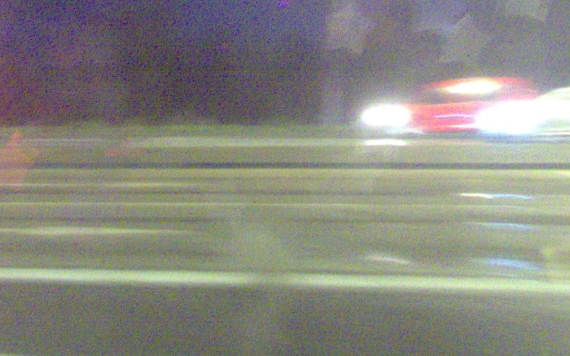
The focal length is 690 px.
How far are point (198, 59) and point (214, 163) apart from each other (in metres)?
23.3

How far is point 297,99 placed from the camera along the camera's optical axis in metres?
34.7

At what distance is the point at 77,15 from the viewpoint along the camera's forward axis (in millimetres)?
39682

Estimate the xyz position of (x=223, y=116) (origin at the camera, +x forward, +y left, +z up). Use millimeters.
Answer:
(34487, 3077, 2987)

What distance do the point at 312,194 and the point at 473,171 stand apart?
3552 millimetres

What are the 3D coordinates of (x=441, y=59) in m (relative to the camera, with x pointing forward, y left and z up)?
(33.81, -7.20, 5.47)

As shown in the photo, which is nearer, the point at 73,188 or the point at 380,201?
the point at 380,201

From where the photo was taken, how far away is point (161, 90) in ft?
112

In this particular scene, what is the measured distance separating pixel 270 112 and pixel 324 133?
24.1 ft

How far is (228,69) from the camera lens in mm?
34208

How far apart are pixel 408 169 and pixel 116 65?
86.4 ft

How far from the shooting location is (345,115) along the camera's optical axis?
34.8 m

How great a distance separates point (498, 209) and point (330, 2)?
69.5 feet

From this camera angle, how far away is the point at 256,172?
1131 cm

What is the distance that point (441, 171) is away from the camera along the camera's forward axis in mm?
11368

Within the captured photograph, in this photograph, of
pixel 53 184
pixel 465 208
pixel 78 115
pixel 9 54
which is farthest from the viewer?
pixel 9 54

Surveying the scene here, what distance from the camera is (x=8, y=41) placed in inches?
2572

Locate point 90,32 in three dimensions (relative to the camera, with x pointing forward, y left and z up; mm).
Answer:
(40538, 11917, 8663)

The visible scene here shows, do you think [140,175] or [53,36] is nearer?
[140,175]

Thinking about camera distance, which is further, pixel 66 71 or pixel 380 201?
pixel 66 71

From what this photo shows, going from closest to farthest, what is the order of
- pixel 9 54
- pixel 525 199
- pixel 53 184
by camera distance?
pixel 525 199 → pixel 53 184 → pixel 9 54

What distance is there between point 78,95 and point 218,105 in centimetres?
726

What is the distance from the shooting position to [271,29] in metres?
36.4
